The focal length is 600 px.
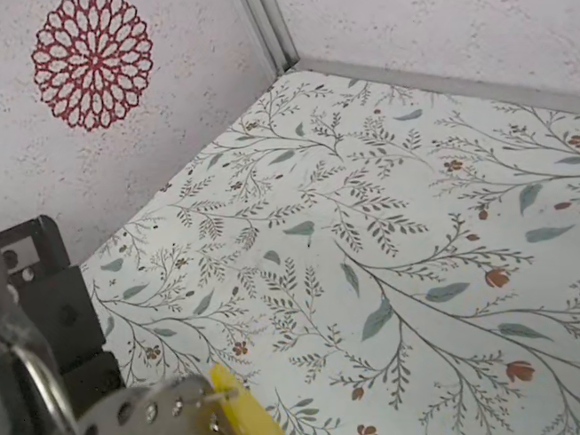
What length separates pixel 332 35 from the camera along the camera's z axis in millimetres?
816

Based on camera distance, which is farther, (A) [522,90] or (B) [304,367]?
(A) [522,90]

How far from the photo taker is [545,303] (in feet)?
1.618

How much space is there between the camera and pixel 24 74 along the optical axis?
2.151 feet

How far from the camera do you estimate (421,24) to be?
70.7 centimetres

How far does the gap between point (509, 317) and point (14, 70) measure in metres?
0.536

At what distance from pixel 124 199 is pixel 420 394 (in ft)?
1.537

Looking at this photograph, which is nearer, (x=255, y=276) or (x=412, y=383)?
(x=412, y=383)

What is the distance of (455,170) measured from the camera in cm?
61.0

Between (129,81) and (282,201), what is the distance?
0.873ft

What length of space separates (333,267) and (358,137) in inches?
6.73

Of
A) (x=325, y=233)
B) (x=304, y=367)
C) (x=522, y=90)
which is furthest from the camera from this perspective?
(x=522, y=90)

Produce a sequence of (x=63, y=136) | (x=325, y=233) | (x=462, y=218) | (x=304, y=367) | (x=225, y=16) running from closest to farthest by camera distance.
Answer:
(x=304, y=367) < (x=462, y=218) < (x=325, y=233) < (x=63, y=136) < (x=225, y=16)

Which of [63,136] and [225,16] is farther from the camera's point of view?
[225,16]

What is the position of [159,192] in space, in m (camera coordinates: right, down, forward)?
(-0.167, -0.030, 0.761)

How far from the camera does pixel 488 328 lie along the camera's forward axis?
1.613 feet

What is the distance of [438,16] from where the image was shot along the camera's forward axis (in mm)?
687

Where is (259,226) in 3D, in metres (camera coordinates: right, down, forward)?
(-0.035, 0.008, 0.646)

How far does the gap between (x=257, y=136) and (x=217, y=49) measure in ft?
0.526

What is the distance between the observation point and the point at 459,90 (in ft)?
2.258

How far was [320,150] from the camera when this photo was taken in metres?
0.697

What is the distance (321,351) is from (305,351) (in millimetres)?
13

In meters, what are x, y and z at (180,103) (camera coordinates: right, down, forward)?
(-0.150, -0.149, 0.823)
